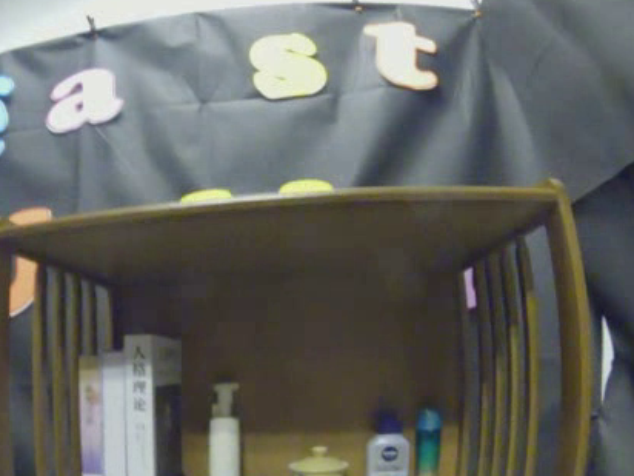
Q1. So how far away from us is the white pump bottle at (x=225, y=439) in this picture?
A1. about 61.4 centimetres

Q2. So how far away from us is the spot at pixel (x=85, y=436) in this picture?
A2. about 51.4 centimetres

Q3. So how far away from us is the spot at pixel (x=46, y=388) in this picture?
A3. about 46.3 centimetres

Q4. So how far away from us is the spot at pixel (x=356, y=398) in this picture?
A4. about 68.2 centimetres

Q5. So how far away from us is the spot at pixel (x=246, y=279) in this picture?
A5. about 71.9 centimetres

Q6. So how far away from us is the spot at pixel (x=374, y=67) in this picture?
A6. about 131.4 centimetres

